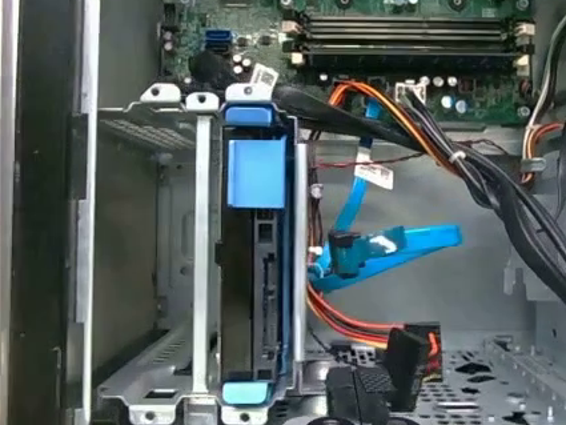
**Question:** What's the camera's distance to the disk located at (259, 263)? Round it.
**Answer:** 21 cm

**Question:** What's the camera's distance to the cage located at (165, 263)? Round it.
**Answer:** 36 cm

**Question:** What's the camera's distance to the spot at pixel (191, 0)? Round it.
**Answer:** 35 cm

